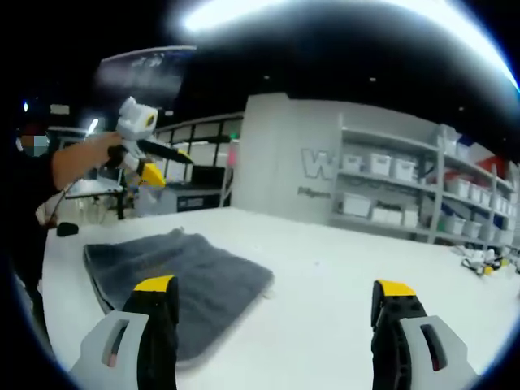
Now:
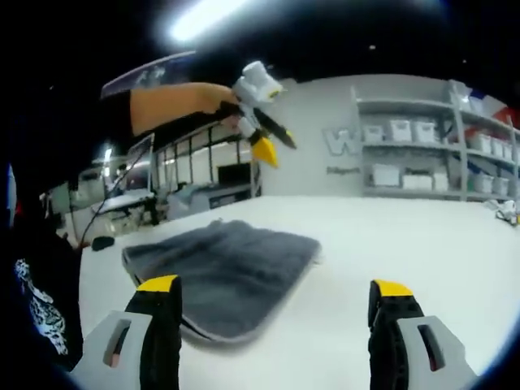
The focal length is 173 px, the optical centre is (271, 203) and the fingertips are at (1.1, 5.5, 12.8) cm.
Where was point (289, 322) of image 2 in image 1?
[230, 355]
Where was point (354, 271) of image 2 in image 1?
[305, 307]
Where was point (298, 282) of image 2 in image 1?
[244, 315]
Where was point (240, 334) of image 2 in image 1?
[184, 359]
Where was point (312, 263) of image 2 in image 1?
[261, 297]
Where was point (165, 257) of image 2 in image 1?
[123, 264]
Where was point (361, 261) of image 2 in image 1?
[313, 296]
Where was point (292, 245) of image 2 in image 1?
[245, 274]
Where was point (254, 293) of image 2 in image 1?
[201, 320]
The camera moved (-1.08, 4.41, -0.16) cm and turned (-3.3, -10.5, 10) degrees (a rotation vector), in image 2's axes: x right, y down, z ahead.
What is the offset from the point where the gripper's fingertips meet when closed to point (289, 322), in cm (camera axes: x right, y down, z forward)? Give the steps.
Same point in image 1: (230, 355)
Lens distortion: too large to triangulate
Depth: about 15.9 cm
Right of the camera: about 2.0 cm
Down from the camera: about 13.5 cm
From the fingertips = (right, down, depth) - fingertips = (2.0, 13.5, 15.9) - (1.1, 5.5, 12.8) = (0.9, 8.0, 3.1) cm
Would the fingertips close on that exact spot? no
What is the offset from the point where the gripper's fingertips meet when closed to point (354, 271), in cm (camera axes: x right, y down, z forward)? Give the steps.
Same point in image 1: (305, 307)
Lens distortion: too large to triangulate
Depth: about 24.4 cm
Right of the camera: about 13.7 cm
Down from the camera: about 11.3 cm
From the fingertips = (right, down, depth) - fingertips = (13.7, 11.3, 24.4) - (1.1, 5.5, 12.8) = (12.6, 5.8, 11.6) cm
Would the fingertips close on that exact spot? no
